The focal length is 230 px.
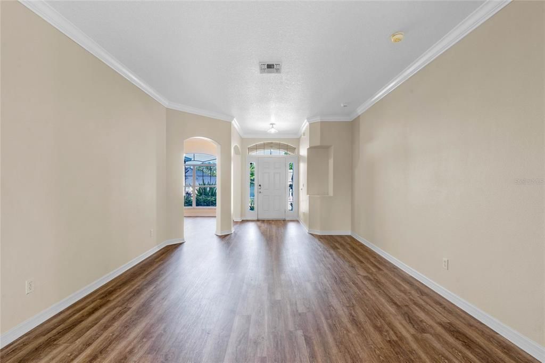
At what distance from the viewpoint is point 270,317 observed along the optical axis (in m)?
2.18

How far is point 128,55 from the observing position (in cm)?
284

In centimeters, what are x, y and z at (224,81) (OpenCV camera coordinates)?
(-74, -155, 357)

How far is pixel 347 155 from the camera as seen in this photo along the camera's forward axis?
5.48 m

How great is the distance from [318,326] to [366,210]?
3.06 metres

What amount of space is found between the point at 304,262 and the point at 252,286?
3.79ft

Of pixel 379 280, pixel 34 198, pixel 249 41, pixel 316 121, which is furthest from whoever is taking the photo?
pixel 316 121

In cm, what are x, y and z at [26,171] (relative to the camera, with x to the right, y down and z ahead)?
(-208, -9, 194)

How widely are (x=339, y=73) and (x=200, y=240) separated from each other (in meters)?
4.16

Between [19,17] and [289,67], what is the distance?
2614mm

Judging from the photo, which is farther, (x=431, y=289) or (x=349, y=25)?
(x=431, y=289)

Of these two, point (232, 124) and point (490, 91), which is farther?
point (232, 124)

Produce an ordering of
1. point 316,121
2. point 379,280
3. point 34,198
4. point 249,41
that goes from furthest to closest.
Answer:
point 316,121, point 379,280, point 249,41, point 34,198

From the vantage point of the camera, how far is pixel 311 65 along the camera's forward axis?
3.04 metres

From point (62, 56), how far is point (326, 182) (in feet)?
17.6

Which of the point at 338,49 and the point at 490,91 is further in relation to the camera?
the point at 338,49

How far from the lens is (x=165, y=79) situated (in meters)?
3.50

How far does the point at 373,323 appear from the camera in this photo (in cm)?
209

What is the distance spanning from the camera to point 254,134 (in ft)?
24.5

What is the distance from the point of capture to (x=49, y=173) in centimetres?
215

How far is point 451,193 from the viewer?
8.11 ft

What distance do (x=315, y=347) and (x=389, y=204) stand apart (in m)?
2.67

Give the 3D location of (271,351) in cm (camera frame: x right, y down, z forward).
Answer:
(-1, 129, 174)
